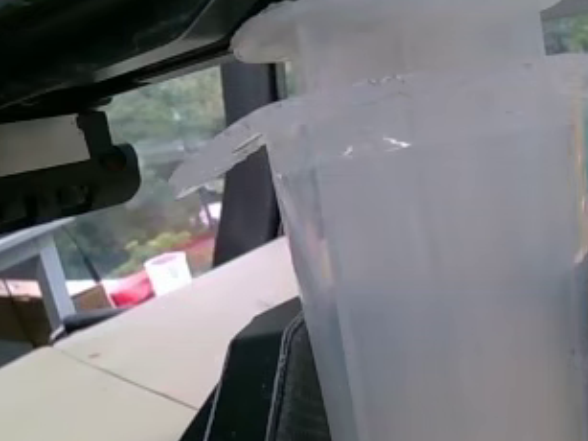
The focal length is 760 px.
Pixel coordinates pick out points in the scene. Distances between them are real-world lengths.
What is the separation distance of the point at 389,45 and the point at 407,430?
0.040 metres

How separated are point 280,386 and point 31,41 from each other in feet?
0.141

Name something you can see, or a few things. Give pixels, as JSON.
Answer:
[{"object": "clear syringe", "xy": [449, 317]}]

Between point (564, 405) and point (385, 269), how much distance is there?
2.5 centimetres

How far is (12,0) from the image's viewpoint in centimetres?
7.6

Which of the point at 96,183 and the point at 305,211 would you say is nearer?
the point at 305,211

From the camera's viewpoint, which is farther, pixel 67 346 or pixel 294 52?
pixel 67 346

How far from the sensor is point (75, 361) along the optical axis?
0.567m

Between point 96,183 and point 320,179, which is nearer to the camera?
point 320,179

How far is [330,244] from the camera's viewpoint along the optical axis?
0.254ft

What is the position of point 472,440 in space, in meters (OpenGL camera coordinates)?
(0.019, -0.023, -0.076)

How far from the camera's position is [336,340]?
79 millimetres

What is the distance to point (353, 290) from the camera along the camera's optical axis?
77mm

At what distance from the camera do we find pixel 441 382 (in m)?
0.076

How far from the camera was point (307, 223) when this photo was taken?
7.9 cm

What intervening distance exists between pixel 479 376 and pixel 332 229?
21 millimetres

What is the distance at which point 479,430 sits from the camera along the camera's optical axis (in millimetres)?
76

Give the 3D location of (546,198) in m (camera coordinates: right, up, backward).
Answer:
(0.025, 0.002, -0.074)
